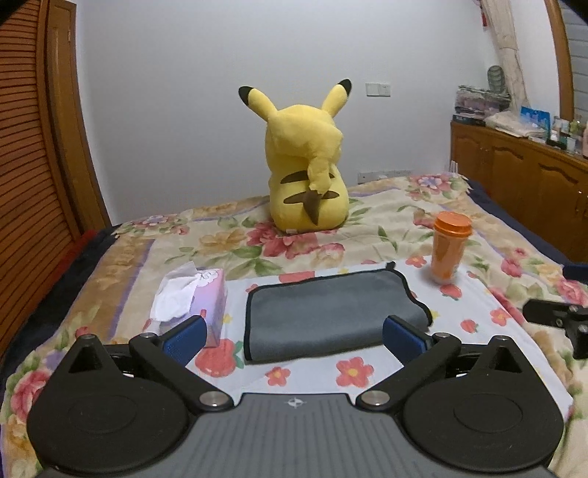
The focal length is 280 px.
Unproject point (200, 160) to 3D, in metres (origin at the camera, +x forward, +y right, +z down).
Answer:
(1.579, -0.610, -0.595)

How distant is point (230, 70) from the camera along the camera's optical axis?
1.322m

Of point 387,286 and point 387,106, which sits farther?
point 387,106

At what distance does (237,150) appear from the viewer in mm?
1580

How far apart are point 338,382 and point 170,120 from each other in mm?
1692

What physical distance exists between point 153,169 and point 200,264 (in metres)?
1.249

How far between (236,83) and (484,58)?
187.2cm

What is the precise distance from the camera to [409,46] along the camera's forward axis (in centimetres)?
131.2

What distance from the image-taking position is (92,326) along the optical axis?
45.2 cm

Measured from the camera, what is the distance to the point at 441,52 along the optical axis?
1318 mm

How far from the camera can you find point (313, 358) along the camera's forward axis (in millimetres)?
384

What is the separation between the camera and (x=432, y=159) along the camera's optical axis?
5.722 ft

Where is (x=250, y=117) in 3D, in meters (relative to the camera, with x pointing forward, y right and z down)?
(1.492, -0.278, -0.828)

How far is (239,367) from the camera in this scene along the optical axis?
0.379 metres

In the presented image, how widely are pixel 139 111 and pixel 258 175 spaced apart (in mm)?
914

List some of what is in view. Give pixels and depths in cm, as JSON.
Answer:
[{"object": "white flowered cloth", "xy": [474, 313], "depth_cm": 41.6}, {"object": "yellow Pikachu plush", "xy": [307, 173], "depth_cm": 68.5}, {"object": "pink tissue box", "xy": [195, 298], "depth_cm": 43.2}]

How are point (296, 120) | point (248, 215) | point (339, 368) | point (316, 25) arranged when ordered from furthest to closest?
point (316, 25)
point (248, 215)
point (296, 120)
point (339, 368)

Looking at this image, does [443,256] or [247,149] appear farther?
[247,149]
